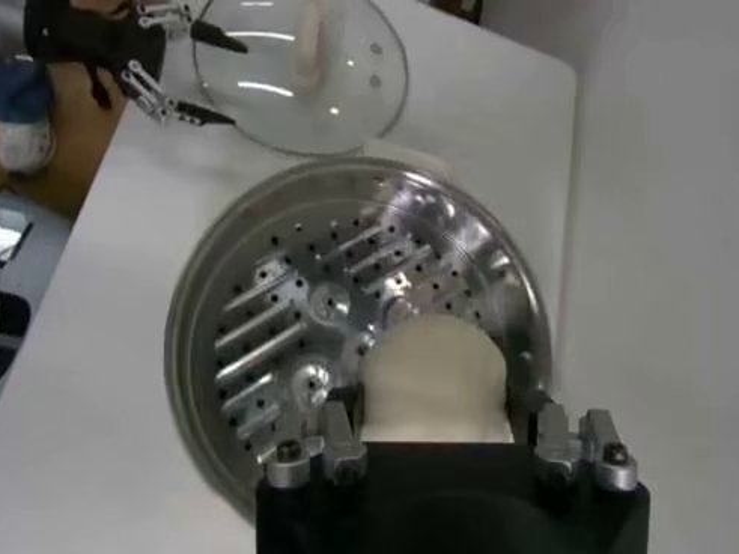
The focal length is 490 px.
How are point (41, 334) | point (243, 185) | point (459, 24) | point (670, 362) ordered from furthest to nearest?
point (459, 24)
point (243, 185)
point (41, 334)
point (670, 362)

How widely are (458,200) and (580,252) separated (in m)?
0.325

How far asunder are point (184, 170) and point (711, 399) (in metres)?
0.601

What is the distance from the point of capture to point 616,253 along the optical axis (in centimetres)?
58.4

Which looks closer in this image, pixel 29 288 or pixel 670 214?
pixel 670 214

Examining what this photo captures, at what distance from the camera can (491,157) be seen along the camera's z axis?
700 mm

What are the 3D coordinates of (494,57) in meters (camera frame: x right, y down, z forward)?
(0.195, -0.340, 0.751)

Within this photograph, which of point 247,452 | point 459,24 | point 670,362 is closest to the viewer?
point 247,452

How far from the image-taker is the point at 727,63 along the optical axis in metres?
0.472

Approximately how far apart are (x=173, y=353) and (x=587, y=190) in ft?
1.935

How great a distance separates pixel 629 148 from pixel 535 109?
182 mm

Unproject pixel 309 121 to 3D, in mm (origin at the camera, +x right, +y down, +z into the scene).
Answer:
(-77, -203, 651)

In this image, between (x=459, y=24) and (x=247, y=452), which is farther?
(x=459, y=24)

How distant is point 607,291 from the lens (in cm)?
58.7

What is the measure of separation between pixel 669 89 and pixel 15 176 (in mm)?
1447

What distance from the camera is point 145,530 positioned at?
0.498m

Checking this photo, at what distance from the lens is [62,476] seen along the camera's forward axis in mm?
497

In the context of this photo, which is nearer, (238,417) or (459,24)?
(238,417)

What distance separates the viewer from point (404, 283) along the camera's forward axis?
465mm

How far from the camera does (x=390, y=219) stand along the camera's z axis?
1.570ft

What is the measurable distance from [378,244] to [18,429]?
15.36 inches

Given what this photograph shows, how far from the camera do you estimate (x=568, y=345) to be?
639 mm

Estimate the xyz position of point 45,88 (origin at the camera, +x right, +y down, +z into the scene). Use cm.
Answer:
(-79.2, -46.5, 127.9)
